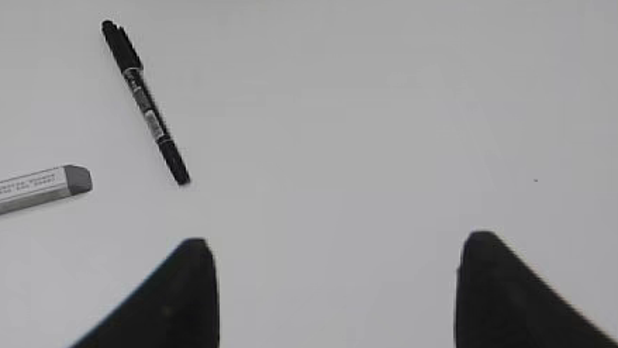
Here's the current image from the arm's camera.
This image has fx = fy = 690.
For the fingers to line up with the black pen, the hand should shift 13 cm left.
The range from the camera to the black pen is 44 cm.
